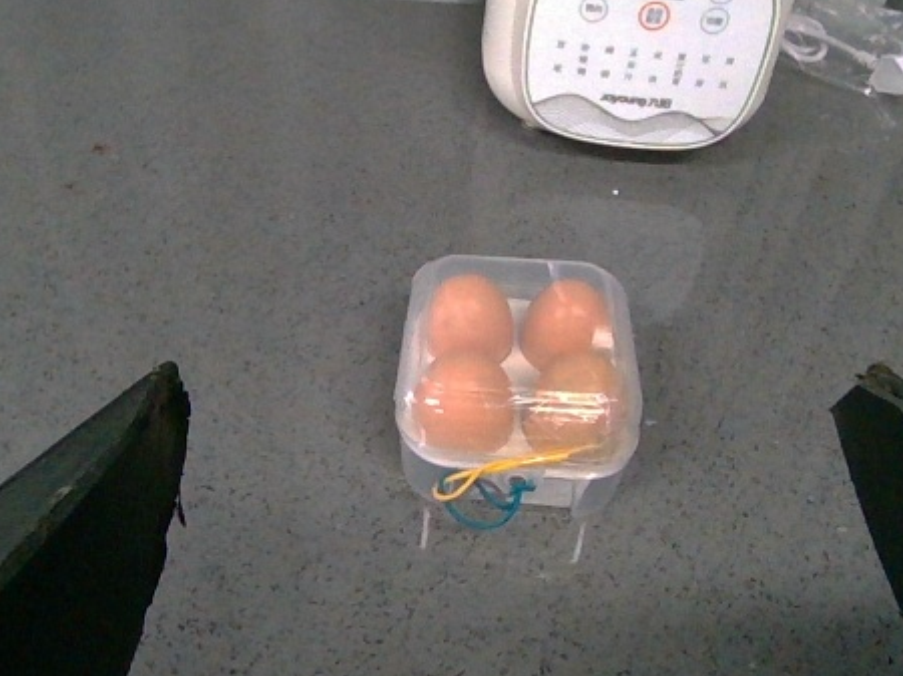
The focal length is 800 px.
(1) What is wider in real life, the egg at (468, 313) or the box at (516, 388)?
[A] the egg
[B] the box
Solution: [B] the box
(2) How do I get the egg at (468, 313) to the location of the box at (516, 388)? Answer in camera directions: left/right, up/down, forward/back.
[A] 19 mm right, 27 mm up and 30 mm back
[B] 19 mm right, 27 mm down and 30 mm back
Solution: [B] 19 mm right, 27 mm down and 30 mm back
